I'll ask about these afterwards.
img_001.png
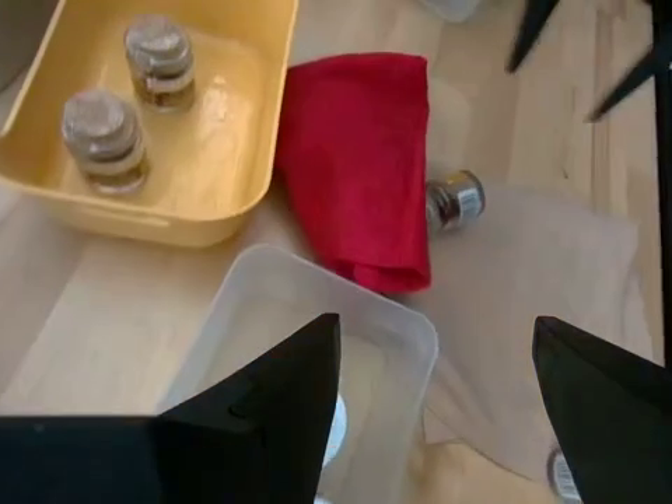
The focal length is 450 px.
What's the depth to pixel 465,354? approximately 0.332 metres
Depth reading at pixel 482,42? approximately 0.460 metres
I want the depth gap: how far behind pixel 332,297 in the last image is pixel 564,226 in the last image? approximately 0.098 metres
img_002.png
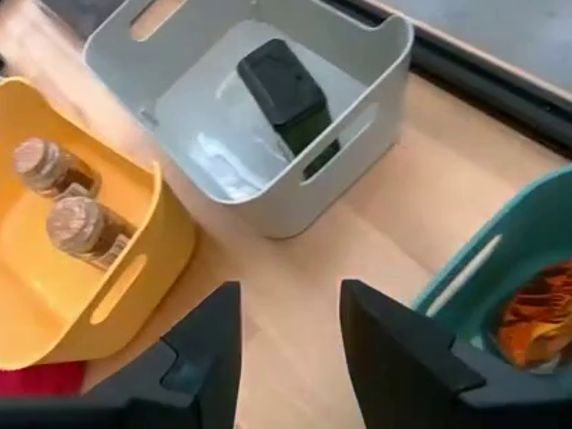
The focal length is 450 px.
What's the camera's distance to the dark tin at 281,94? approximately 0.236 metres
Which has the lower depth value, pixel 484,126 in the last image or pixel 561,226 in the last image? pixel 561,226 in the last image
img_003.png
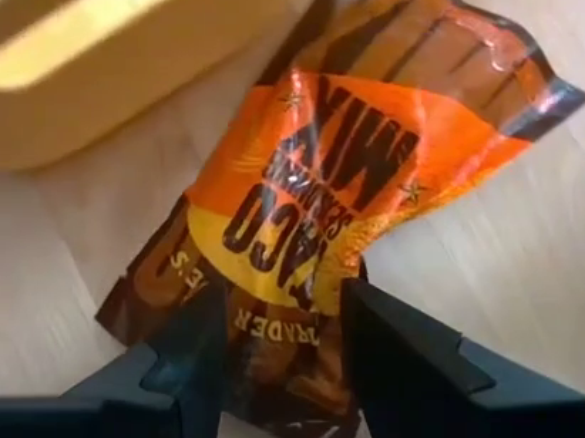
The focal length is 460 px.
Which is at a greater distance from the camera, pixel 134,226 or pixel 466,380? pixel 134,226
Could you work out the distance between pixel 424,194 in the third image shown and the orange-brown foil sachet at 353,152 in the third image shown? approximately 0.018 metres
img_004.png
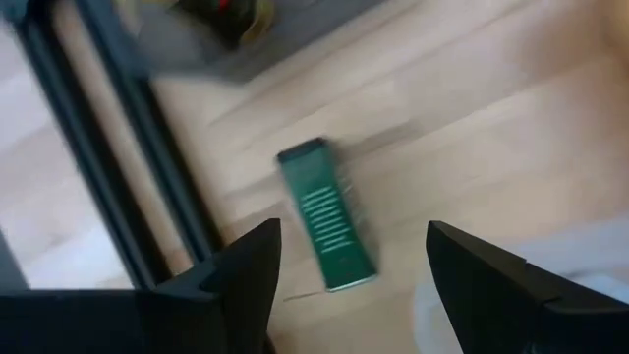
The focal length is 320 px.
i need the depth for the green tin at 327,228 approximately 0.173 metres
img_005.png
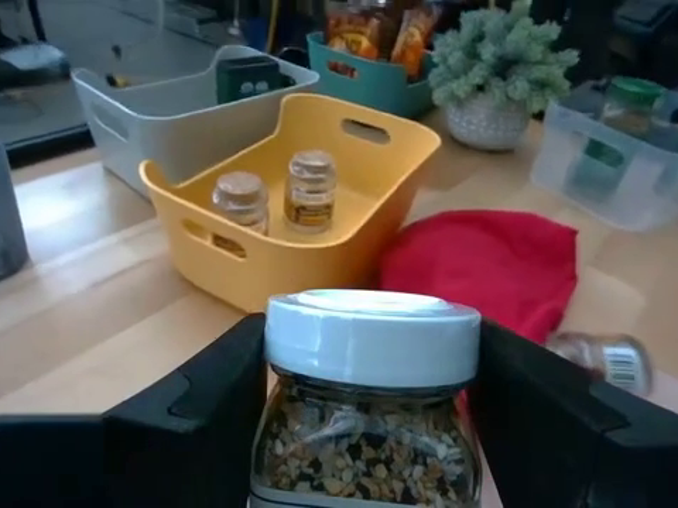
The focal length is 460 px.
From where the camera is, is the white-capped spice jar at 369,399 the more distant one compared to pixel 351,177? no
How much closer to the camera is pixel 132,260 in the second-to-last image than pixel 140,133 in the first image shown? 0.051 metres
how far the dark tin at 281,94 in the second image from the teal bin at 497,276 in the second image approximately 0.144 metres
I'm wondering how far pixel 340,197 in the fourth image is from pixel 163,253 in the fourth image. approximately 0.163 metres
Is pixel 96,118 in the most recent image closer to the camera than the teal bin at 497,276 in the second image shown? no
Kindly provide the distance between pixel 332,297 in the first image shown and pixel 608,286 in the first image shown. approximately 0.263 metres
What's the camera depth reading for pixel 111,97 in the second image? approximately 0.406 metres
